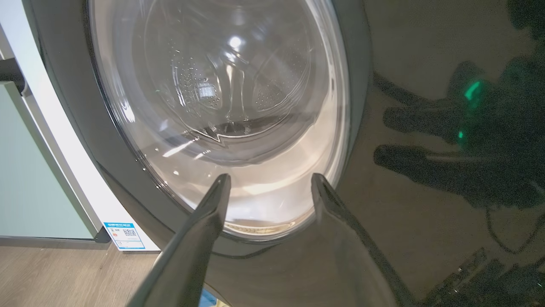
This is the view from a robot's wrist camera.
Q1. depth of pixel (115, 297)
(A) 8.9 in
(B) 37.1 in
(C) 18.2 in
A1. (C) 18.2 in

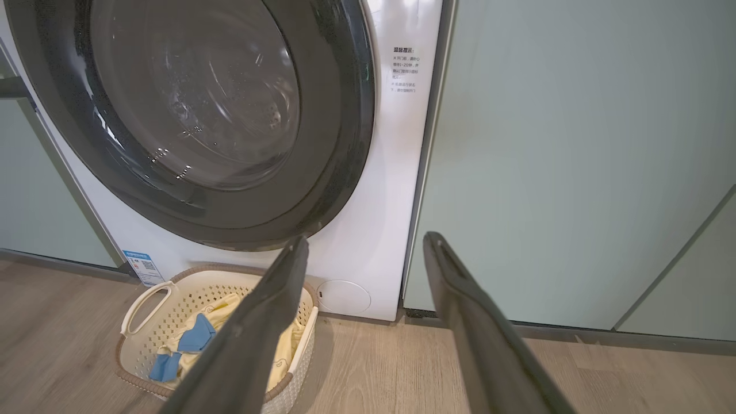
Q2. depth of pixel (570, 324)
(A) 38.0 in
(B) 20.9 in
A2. (B) 20.9 in

